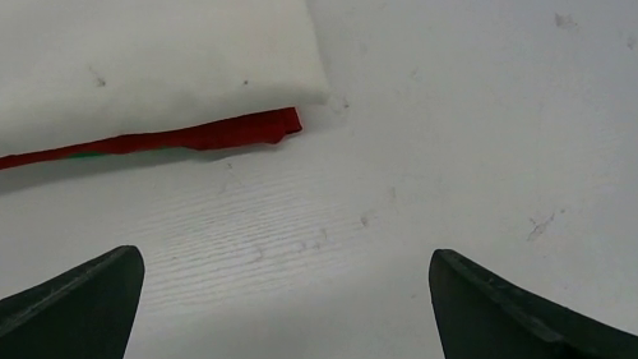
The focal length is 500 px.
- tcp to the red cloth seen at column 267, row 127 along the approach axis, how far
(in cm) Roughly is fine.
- Ignoring sideways offset, the red cloth seen at column 267, row 127 is ahead of the fingertips along the gripper's axis by 16 cm.
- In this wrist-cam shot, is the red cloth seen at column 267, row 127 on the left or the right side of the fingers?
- Compared with the jaws, the red cloth seen at column 267, row 127 is off to the left.
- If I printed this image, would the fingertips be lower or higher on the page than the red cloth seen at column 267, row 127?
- The fingertips are lower in the image.
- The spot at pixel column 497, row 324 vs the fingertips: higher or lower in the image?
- In the image, the spot at pixel column 497, row 324 appears lower than the fingertips.
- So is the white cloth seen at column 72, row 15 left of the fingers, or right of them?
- From the hand's current position, the white cloth seen at column 72, row 15 is to the left.
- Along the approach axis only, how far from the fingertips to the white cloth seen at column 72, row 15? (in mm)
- In the gripper's forward direction, the gap from the tips to the white cloth seen at column 72, row 15 measures 167 mm.
